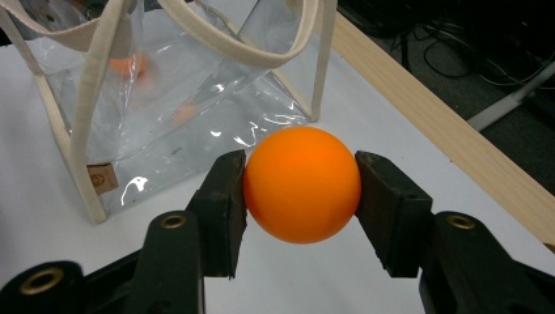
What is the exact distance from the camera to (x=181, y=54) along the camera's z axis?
36.9cm

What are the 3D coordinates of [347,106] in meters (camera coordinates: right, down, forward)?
(0.089, -0.064, 0.355)

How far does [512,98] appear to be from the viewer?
131.4cm

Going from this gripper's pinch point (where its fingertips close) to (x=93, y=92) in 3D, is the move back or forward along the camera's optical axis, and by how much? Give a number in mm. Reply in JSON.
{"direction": "forward", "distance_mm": 60}

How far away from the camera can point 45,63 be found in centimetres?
33.0

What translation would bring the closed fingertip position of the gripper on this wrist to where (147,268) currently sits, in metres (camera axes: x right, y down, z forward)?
(-0.033, 0.013, -0.059)

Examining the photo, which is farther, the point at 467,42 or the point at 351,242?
the point at 467,42

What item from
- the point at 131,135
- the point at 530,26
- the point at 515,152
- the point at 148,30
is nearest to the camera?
the point at 131,135

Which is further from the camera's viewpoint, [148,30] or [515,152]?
[515,152]

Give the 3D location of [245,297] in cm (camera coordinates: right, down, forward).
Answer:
(-2.5, 11.4, 23.1)

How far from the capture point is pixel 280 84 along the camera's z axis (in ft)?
1.185

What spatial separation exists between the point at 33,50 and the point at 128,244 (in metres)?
0.280

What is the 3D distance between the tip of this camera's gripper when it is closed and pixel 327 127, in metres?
0.231

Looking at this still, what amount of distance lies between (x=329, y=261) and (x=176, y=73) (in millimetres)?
278

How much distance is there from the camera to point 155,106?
12.62 inches

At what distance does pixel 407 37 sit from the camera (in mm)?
1526

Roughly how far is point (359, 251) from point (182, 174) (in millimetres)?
184

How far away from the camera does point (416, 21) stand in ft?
5.040

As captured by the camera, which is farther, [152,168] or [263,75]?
[263,75]

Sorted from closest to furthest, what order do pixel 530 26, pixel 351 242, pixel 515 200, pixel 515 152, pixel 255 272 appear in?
1. pixel 255 272
2. pixel 351 242
3. pixel 515 200
4. pixel 515 152
5. pixel 530 26

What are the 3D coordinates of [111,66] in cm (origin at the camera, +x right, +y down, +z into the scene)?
(-9.8, -5.5, 16.8)

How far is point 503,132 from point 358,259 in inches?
54.07

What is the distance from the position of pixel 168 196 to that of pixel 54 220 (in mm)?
95

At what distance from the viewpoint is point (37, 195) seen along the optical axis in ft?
0.834

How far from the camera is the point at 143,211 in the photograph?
258 mm

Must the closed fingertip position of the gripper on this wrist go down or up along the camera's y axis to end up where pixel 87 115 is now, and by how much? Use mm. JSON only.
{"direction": "up", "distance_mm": 35}

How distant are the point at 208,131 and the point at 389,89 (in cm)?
26.6
